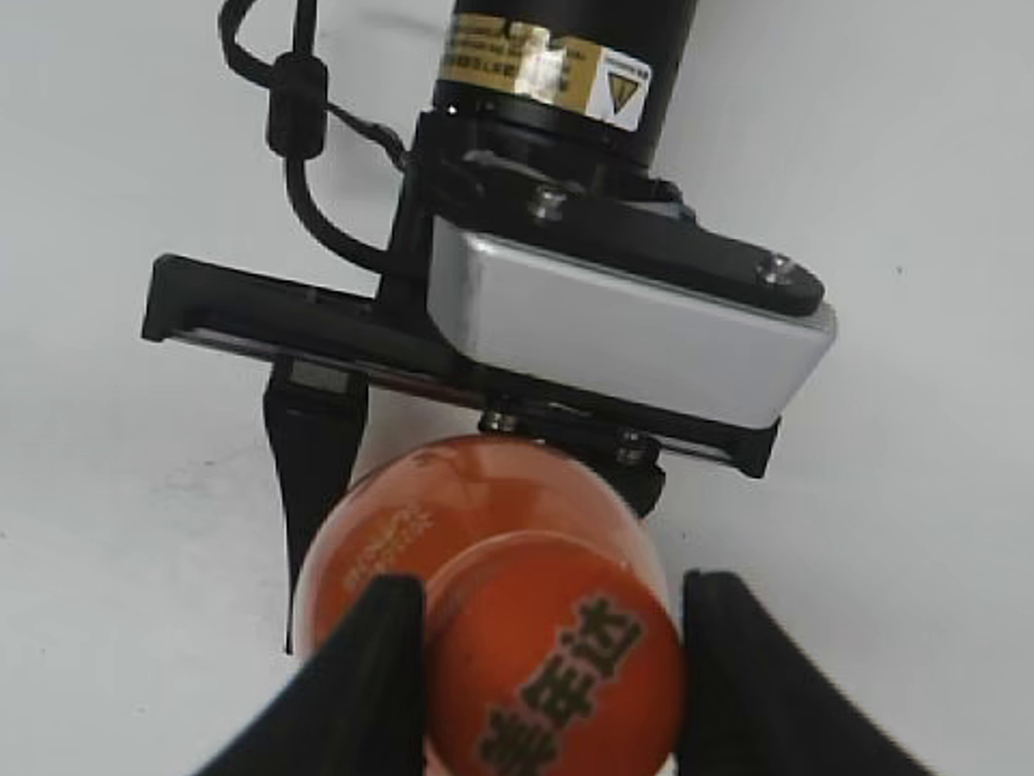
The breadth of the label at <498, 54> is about 0.7 inches.
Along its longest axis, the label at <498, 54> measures 2.3 inches.
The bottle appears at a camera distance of 4.3 inches.
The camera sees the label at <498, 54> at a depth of 11.3 inches.
